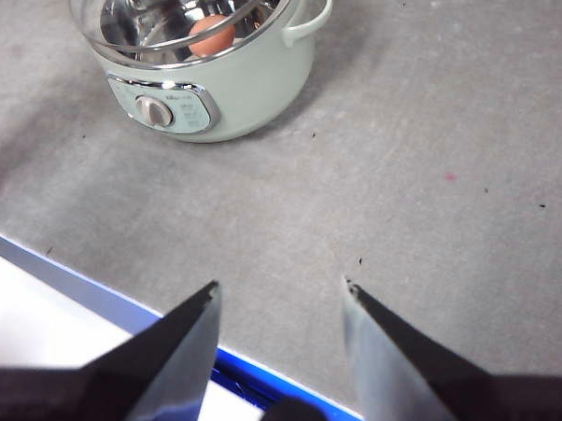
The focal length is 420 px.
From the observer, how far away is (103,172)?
0.52m

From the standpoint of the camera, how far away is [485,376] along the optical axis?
0.251 feet

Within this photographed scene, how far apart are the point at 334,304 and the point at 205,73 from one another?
0.25 metres

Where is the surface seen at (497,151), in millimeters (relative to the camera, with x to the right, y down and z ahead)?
(227, -62, 441)

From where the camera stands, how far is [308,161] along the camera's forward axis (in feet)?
1.56

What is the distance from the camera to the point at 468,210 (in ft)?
1.37

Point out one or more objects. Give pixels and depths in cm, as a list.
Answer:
- table (428, 156): 45.2 cm

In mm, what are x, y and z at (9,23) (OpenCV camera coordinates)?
(-435, -300, 680)

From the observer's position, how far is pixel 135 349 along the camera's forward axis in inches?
3.39

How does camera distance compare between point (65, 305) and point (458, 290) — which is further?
point (65, 305)

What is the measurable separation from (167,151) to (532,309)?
41.9 centimetres

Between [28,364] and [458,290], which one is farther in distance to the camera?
[28,364]

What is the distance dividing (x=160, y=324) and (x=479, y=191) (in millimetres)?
402

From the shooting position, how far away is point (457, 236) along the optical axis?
1.338 feet

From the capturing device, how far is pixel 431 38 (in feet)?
1.72

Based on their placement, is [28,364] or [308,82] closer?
[28,364]

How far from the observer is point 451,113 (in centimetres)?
47.2

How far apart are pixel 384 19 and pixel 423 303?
1.238ft
